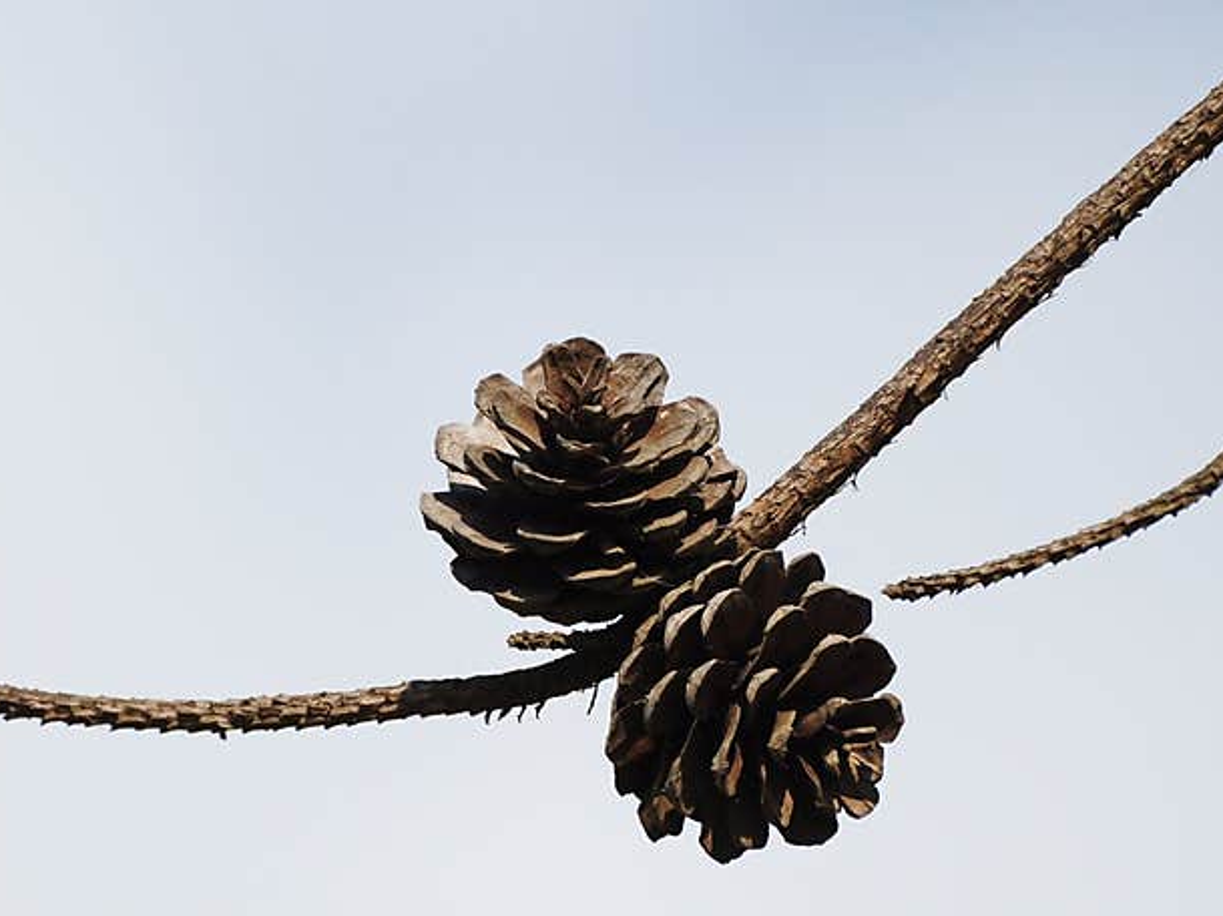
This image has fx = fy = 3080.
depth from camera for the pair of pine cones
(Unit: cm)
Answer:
54.6
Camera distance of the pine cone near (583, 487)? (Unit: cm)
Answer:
56.3
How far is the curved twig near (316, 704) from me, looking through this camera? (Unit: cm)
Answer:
51.5
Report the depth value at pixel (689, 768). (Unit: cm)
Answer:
54.4
